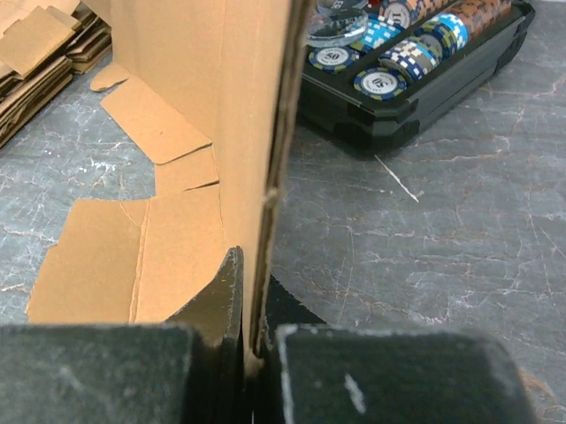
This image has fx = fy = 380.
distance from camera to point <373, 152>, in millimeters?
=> 314mm.
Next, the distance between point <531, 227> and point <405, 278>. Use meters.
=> 0.098m.
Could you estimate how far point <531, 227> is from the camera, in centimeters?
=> 27.9cm.
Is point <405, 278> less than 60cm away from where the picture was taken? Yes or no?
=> Yes.
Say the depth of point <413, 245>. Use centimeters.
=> 27.9cm.
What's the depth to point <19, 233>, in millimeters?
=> 321mm.
